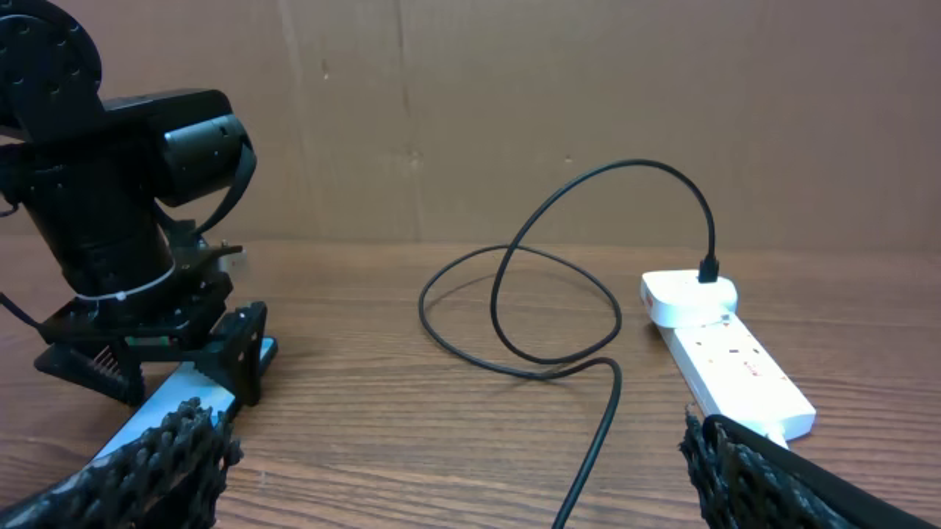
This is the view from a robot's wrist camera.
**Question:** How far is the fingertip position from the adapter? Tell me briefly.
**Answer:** Distance is 34.4 cm.

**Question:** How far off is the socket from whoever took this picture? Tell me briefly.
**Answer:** I'd say 34.7 cm.

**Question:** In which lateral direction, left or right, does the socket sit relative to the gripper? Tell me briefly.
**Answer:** The socket? right.

